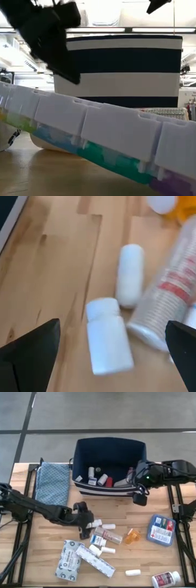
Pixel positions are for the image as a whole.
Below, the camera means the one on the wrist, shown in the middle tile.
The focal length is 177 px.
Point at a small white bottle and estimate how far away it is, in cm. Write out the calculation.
Position in the image: (108, 336)
Opposite edges: (102, 297), (113, 372)
Size in pixels = sqrt((113 - 102)^2 + (372 - 297)^2) = 76 px
Real size: about 8.0 cm
Depth = focal length * real size / size in pixels = 177 * 8.0 / 76 = 18.6 cm
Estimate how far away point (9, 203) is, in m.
0.26
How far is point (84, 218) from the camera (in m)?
0.29
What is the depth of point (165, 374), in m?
0.19
